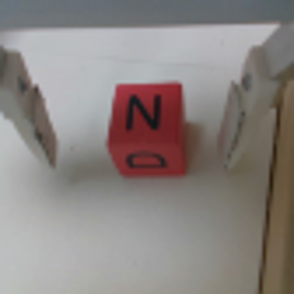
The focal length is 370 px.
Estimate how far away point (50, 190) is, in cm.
20.0
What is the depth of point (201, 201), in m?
0.185
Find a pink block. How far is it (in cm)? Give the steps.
Position in the image: (145, 134)
Endpoints: (147, 85), (147, 173)
Apparent size = 173 - 85 = 88 px
Real size ≈ 4.3 cm
Distance from the camera = focal length * real size / apparent size = 370 * 4.3 / 88 = 18.1 cm
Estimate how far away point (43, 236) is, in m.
0.188
